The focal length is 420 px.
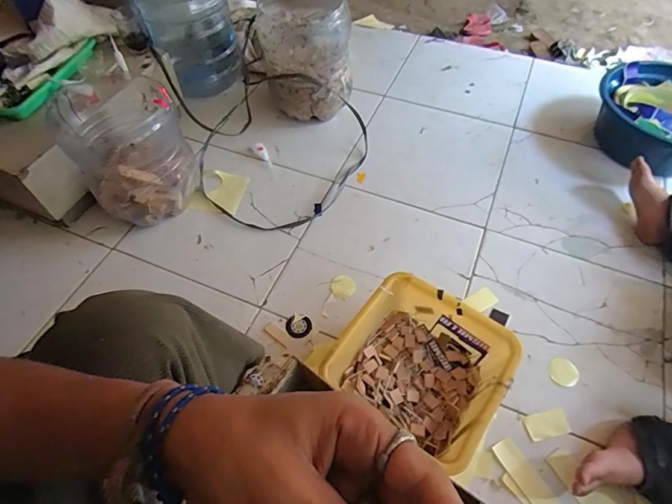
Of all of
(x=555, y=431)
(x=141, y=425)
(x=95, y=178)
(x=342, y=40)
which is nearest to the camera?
(x=141, y=425)

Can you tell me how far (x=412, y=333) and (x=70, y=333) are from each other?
1.996ft

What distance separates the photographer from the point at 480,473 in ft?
2.360

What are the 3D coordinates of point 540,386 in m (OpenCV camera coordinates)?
(0.392, 0.258, 0.798)

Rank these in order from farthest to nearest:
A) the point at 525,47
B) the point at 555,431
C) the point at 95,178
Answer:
the point at 525,47 > the point at 95,178 > the point at 555,431

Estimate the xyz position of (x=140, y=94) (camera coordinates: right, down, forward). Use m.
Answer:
(-0.452, -0.362, 0.963)

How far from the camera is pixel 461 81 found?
1.309 m

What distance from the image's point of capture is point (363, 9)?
6.440ft

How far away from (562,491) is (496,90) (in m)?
1.064

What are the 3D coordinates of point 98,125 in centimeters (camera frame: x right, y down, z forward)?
(-51.9, -27.7, 91.3)

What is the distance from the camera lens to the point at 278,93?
3.811ft

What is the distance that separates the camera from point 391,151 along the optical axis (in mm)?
1142

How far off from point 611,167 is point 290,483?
1.213m

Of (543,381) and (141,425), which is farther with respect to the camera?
(543,381)

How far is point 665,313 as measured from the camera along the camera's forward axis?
87.7 centimetres

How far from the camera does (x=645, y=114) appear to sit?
1111 millimetres

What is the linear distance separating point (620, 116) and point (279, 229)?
35.22 inches

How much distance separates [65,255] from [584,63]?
1720mm

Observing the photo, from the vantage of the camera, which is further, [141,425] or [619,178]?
[619,178]

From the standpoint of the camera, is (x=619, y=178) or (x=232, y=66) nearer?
(x=619, y=178)

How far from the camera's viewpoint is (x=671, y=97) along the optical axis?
109.8cm

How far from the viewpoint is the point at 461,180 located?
1.072 metres

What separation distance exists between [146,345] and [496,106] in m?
1.200
